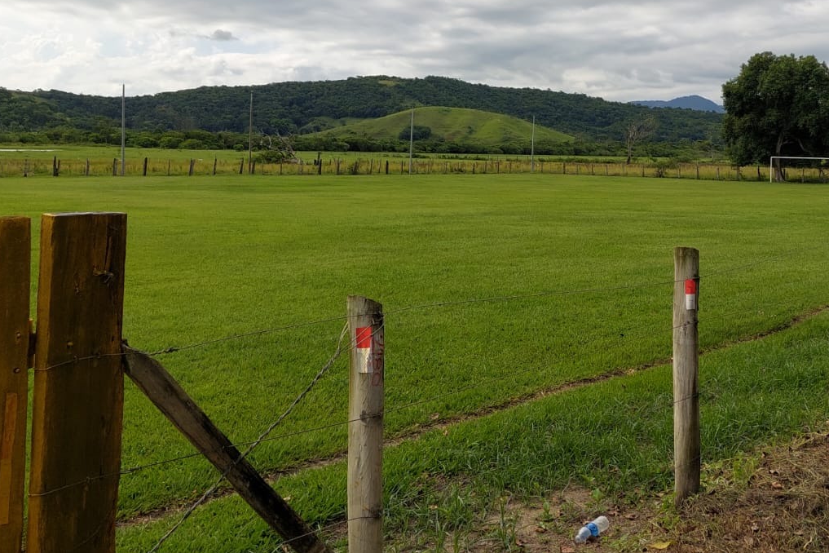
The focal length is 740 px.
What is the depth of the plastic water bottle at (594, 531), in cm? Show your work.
Edges: (574, 540), (609, 521)
Real span ≈ 26.5 cm
Span in the image = sqrt((609 - 574)^2 + (540 - 521)^2) = 40 px
Depth = focal length * real span / span in the image = 740 * 26.5 / 40 = 490.2 cm
